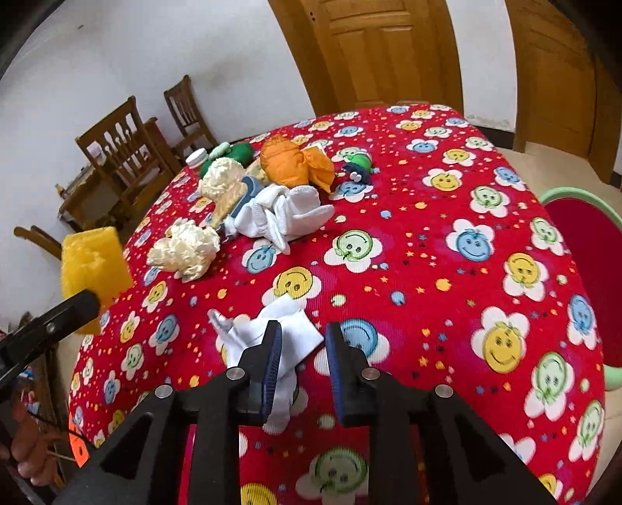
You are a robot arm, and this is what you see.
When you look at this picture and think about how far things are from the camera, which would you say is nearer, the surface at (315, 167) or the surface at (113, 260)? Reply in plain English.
The surface at (113, 260), it seems.
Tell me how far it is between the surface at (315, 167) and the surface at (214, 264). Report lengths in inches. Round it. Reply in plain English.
Somewhere around 5 inches.
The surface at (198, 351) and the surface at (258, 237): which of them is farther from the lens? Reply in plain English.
I'd go with the surface at (258, 237).
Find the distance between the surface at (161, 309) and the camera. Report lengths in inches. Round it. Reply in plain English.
Estimated at 8 inches.
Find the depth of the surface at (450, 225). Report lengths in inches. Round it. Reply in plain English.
I'd say 6 inches.
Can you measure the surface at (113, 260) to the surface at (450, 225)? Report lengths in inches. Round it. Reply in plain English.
roughly 9 inches
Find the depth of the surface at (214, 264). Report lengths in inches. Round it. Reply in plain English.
8 inches, roughly.
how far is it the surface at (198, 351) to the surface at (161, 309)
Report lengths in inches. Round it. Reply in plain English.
About 3 inches apart.
